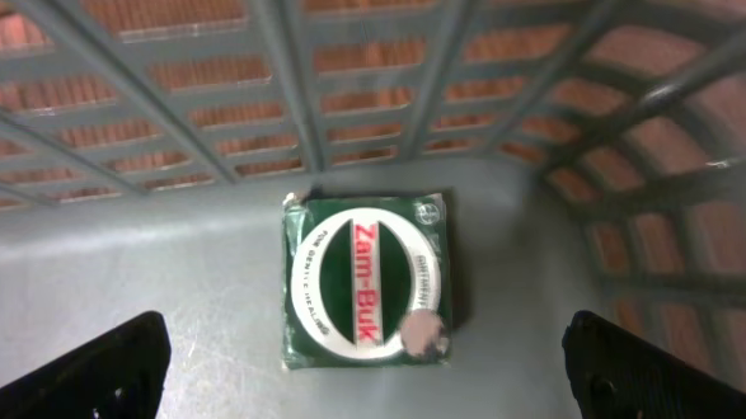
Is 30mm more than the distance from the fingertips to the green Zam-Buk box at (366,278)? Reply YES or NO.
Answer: NO.
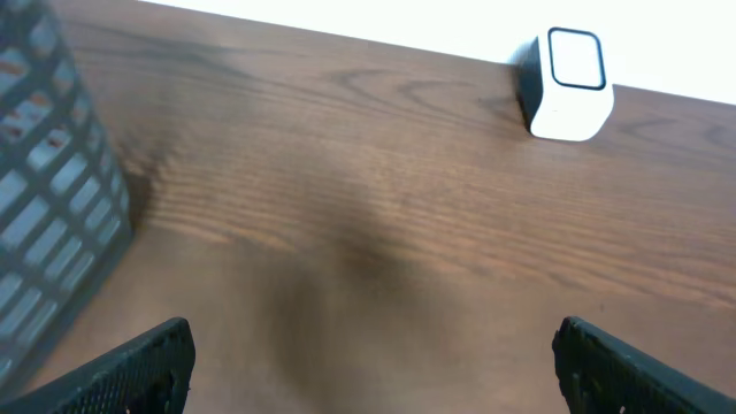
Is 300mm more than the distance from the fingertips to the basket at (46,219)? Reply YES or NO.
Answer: YES.
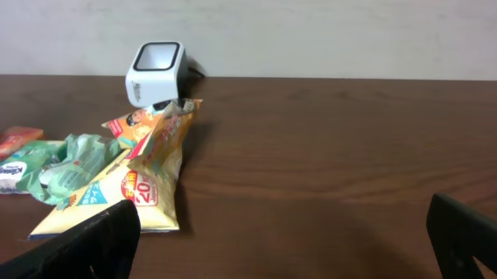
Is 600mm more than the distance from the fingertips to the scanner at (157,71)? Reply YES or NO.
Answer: YES.
